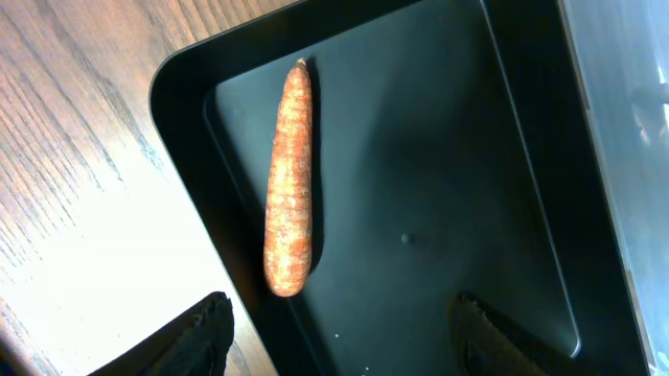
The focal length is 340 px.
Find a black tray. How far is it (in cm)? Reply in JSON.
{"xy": [423, 175], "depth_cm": 20.2}
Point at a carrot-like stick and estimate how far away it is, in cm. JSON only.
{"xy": [286, 252], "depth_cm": 18.2}
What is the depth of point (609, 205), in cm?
17.2
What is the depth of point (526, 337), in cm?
6.5
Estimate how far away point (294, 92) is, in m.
0.18
